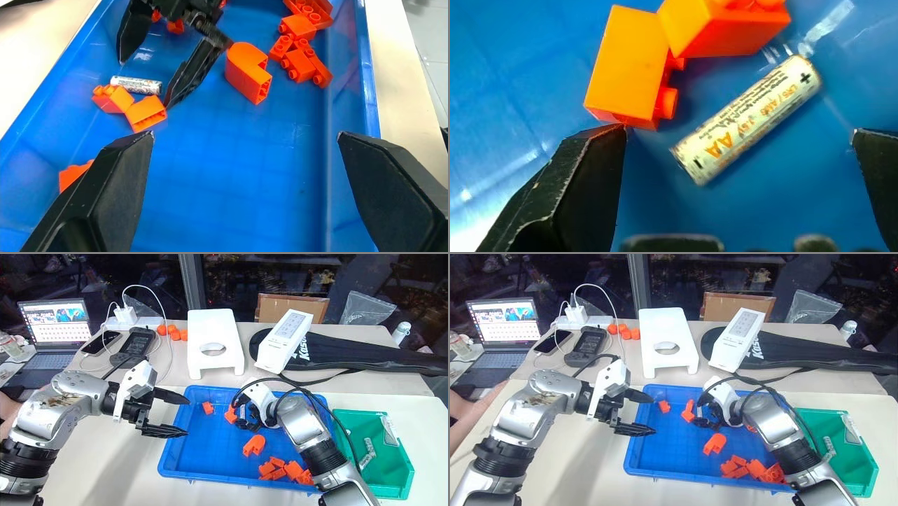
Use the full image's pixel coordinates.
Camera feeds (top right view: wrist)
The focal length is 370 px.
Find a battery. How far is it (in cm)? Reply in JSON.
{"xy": [746, 118], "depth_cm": 10.1}
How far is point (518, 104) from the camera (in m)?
0.11
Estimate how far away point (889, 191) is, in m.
0.09
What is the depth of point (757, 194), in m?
0.11
